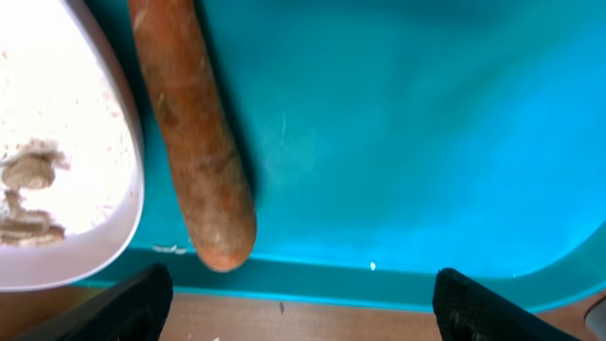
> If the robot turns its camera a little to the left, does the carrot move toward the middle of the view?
yes
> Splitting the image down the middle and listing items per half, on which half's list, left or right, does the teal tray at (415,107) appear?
right
